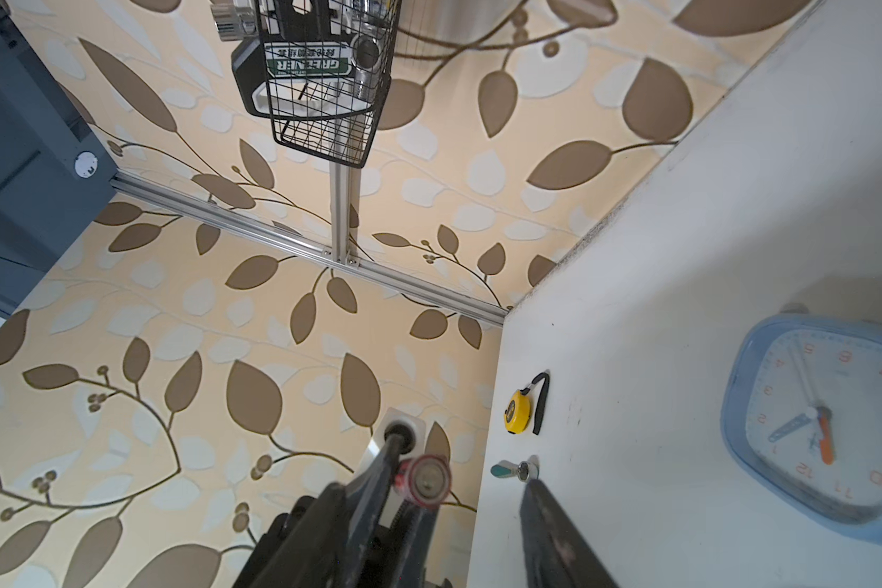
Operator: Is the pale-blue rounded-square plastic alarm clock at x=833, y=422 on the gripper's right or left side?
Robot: Right
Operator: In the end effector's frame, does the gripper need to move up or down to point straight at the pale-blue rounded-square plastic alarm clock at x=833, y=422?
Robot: Down
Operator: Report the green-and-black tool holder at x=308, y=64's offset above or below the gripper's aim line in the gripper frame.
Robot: Up by 12.1 centimeters
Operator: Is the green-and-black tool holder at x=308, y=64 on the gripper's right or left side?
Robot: Left
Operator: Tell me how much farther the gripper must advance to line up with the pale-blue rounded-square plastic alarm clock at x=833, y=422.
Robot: 6.8 centimeters
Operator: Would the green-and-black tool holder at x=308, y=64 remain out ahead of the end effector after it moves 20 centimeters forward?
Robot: Yes
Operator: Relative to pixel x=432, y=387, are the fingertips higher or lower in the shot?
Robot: Lower
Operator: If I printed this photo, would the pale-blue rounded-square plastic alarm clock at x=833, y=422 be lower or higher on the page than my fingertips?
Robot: Higher
